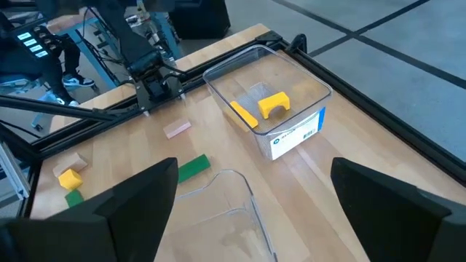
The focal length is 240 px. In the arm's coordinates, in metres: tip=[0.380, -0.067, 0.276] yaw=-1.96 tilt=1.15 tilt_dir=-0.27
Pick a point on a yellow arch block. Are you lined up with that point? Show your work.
Yellow arch block: at (277, 100)
Spot straight below the gripper: below the image
Error right in the image ≈ 0.028 m
Error up in the image ≈ 0.328 m
Image right, in the arm's axes = (cos(yaw), sin(yaw)) = (cos(-1.96), sin(-1.96)) = (-0.379, -0.925)
Image up, in the arm's axes = (-sin(yaw), cos(yaw)) = (0.925, -0.379)
Move = error right × image right + error up × image up = 0.028 × (-0.379, -0.925) + 0.328 × (0.925, -0.379) = (0.293, -0.150) m
Goal = tip + move = (0.380, -0.067) + (0.293, -0.150) = (0.673, -0.217) m
Length of the move = √(0.293² + (-0.150)²) = 0.329 m
Lined up (within 0.02 m)? 0.329 ≥ 0.02, so no
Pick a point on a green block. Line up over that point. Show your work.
Green block: at (194, 167)
Spot straight below the gripper: below the image
Error right in the image ≈ -0.154 m
Error up in the image ≈ 0.208 m
Image right, in the arm's axes = (cos(yaw), sin(yaw)) = (cos(-1.96), sin(-1.96)) = (-0.379, -0.925)
Image up, in the arm's axes = (-sin(yaw), cos(yaw)) = (0.925, -0.379)
Move = error right × image right + error up × image up = -0.154 × (-0.379, -0.925) + 0.208 × (0.925, -0.379) = (0.251, 0.064) m
Goal = tip + move = (0.380, -0.067) + (0.251, 0.064) = (0.631, -0.003) m
Length of the move = √(0.251² + 0.064²) = 0.259 m
Lined up before the move (within 0.02 m)? 0.259 ≥ 0.02, so no
